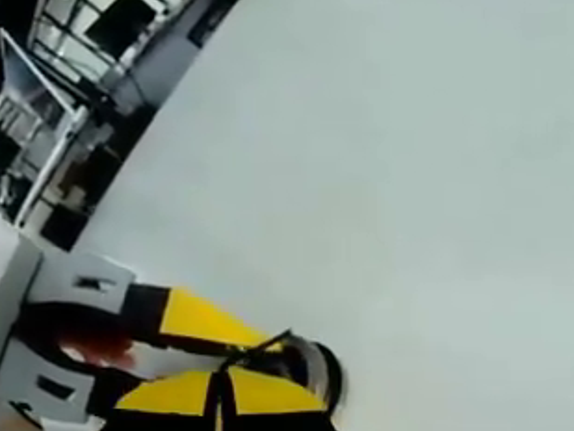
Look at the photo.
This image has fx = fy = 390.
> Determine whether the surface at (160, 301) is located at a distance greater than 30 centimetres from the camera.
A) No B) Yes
A) No
